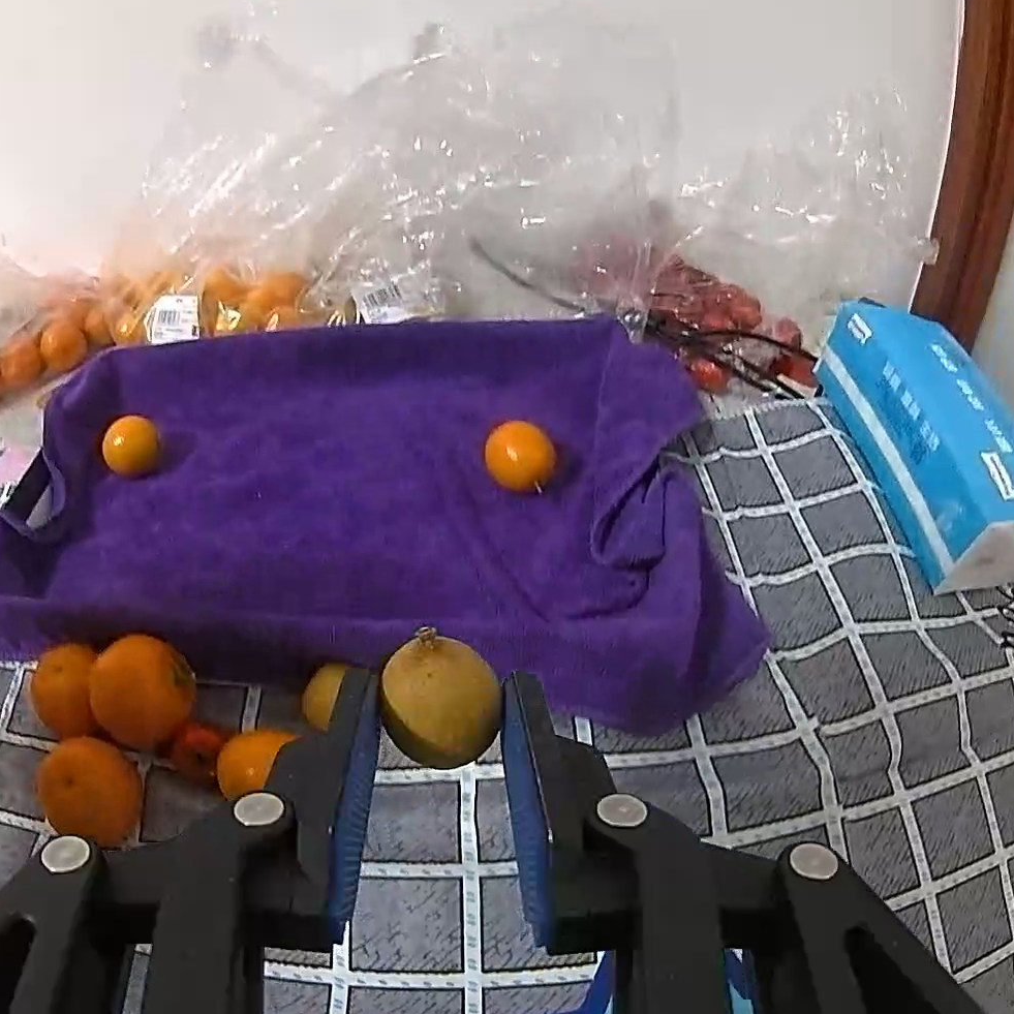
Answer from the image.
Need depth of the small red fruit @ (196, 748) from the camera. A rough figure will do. approx. 209 millimeters
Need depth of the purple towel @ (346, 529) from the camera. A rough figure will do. approx. 292 millimeters
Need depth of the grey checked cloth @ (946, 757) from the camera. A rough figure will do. approx. 180 millimeters
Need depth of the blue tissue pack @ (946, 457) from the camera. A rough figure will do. approx. 217 millimeters
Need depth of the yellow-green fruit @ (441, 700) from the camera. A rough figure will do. approx. 110 millimeters
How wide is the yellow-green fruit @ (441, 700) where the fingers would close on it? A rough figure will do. approx. 25 millimeters
